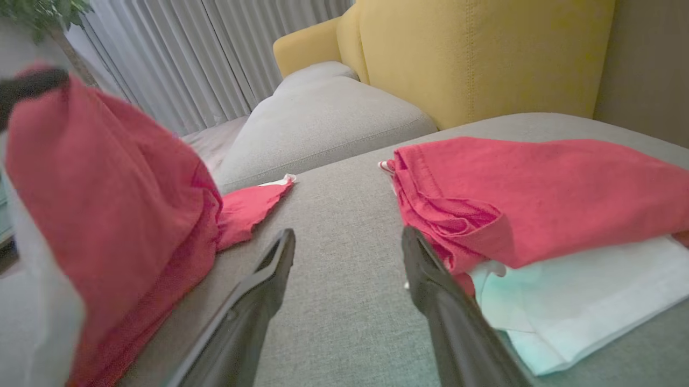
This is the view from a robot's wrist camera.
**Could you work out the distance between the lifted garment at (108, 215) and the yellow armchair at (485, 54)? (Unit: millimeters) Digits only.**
587

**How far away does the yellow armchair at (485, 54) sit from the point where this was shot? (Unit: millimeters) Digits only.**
473

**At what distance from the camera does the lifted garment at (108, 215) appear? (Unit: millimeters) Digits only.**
162

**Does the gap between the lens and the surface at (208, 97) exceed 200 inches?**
no

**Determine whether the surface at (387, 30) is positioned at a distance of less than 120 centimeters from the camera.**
yes

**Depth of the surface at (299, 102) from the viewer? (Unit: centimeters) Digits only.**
92.5

